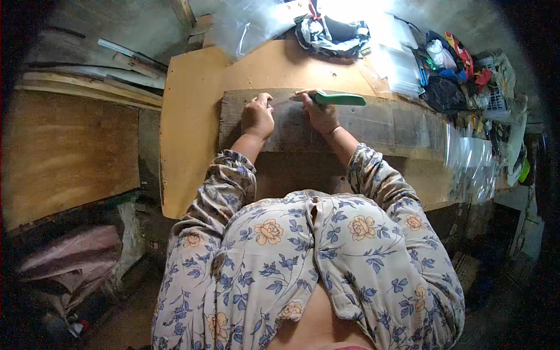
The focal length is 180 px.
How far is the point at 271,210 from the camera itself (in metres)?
0.250

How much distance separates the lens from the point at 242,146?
343 millimetres

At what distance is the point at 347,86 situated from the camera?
42.5cm

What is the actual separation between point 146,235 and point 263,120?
5.555 ft

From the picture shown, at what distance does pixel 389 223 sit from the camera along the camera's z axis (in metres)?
0.196

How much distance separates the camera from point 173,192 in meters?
0.459

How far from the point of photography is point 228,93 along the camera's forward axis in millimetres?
414

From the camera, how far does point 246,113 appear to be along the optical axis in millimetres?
347

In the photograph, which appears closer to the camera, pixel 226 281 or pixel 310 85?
pixel 226 281

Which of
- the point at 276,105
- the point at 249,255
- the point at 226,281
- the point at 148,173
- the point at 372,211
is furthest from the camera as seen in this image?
the point at 148,173

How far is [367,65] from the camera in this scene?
0.415m

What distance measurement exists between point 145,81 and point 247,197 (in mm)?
1007

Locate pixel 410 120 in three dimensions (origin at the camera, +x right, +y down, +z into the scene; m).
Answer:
(0.389, -0.155, 0.387)

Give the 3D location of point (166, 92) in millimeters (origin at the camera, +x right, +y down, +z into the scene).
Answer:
(-337, -256, 441)

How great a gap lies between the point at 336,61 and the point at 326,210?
0.433 metres

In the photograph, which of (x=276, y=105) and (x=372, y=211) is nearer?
(x=372, y=211)

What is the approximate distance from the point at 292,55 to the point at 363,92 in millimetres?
225

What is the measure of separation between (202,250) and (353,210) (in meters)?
0.218

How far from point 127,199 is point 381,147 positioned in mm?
2059

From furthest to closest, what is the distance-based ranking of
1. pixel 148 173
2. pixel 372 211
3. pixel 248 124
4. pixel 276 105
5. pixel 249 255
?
pixel 148 173 → pixel 276 105 → pixel 248 124 → pixel 372 211 → pixel 249 255

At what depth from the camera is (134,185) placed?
1.403 m

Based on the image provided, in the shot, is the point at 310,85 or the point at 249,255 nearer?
the point at 249,255

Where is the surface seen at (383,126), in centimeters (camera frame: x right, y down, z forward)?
(28.2, -12.6, 39.4)
